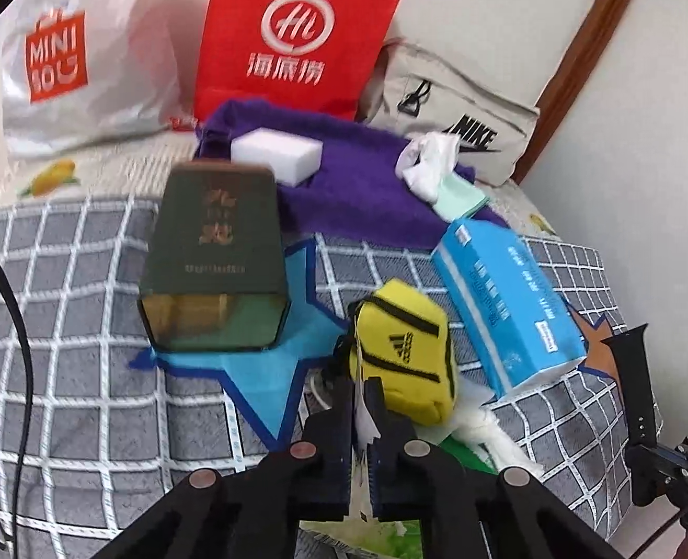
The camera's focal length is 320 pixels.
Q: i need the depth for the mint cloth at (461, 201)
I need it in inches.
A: 14.1 inches.
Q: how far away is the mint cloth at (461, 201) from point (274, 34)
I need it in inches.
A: 12.2 inches.
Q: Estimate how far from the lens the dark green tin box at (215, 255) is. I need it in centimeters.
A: 15.7 centimeters.
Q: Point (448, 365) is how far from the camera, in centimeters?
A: 20.3 centimeters.
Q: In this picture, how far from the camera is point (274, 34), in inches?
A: 11.9 inches.
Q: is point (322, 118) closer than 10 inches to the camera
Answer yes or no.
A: No.
